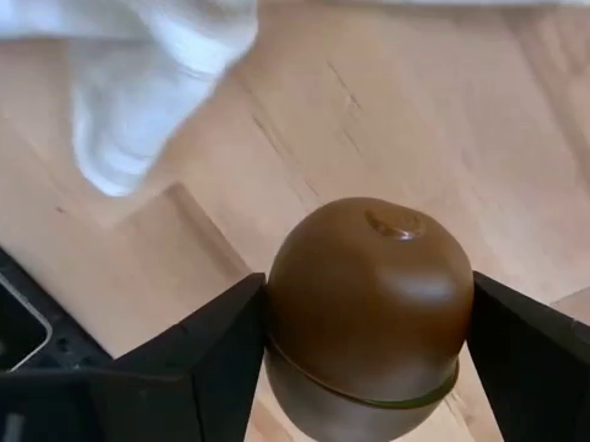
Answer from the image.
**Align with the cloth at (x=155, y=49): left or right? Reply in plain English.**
Hmm, left.

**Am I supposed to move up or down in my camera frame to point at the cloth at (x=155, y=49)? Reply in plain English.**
Up, in the camera frame.

